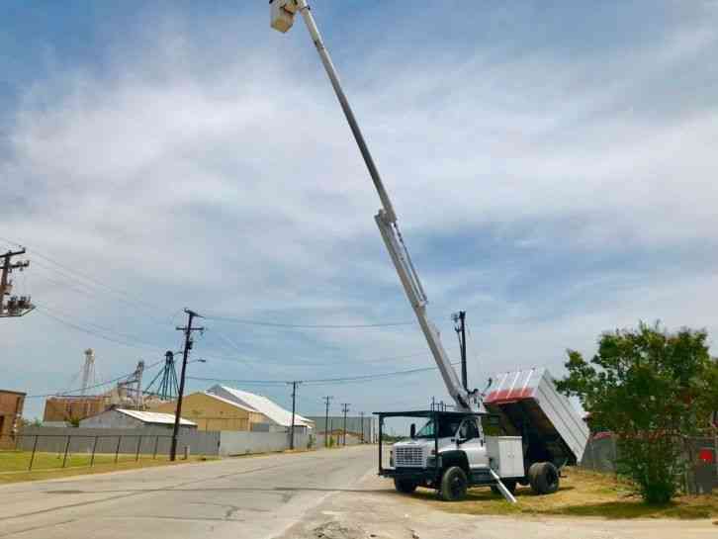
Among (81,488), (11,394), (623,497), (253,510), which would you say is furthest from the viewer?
(11,394)

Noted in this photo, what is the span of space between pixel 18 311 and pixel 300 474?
23.3m

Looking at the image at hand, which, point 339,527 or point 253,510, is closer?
point 339,527

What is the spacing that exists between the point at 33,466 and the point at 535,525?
2803cm

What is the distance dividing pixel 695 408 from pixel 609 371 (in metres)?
1.98

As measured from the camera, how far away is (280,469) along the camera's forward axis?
3241 centimetres

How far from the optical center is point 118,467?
108 ft

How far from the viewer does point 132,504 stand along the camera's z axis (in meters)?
14.8

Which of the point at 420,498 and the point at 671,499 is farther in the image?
the point at 420,498

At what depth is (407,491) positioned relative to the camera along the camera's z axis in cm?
1916

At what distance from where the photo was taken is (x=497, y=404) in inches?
761

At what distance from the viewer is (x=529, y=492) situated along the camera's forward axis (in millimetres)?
19828

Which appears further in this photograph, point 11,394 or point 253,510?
point 11,394

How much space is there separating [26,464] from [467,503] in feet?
86.4

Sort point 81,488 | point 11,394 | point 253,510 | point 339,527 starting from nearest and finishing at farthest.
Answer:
point 339,527 < point 253,510 < point 81,488 < point 11,394

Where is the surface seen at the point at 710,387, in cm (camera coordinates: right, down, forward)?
(803, 269, 1424)

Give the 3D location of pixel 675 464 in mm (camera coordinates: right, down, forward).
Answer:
(7390, 4542, 14531)

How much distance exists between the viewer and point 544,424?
18.9 metres

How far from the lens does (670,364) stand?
48.0 ft

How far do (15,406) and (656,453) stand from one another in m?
50.7

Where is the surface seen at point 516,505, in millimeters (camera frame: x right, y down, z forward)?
(4016, 6017, 15867)

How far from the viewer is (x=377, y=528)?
11438mm

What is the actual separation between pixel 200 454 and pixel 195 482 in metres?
30.0
